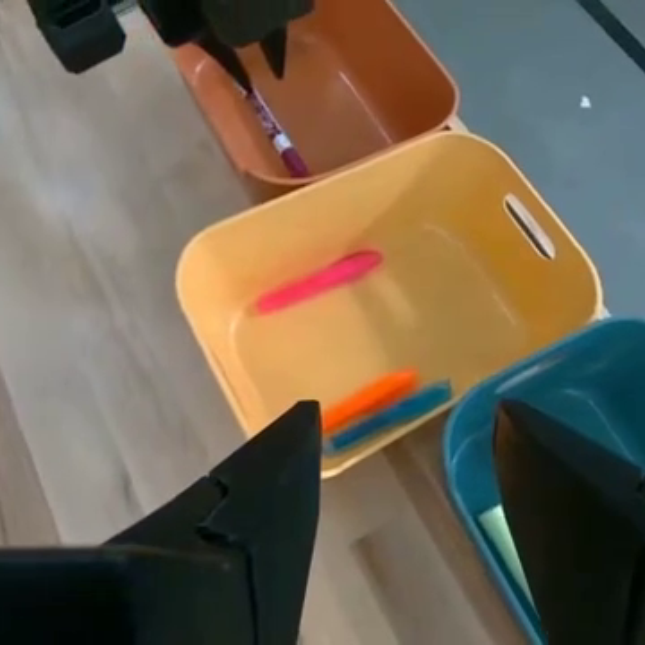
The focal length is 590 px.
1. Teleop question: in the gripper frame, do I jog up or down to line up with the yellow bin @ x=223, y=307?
down
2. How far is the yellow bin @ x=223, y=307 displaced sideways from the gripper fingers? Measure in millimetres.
left 91
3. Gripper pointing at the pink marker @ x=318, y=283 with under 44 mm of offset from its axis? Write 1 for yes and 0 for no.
0
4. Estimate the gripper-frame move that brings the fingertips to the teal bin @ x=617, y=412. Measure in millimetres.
right 148, down 120, forward 217
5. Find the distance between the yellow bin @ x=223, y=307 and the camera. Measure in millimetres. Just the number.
350
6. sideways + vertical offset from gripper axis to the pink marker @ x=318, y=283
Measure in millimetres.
left 36, down 52
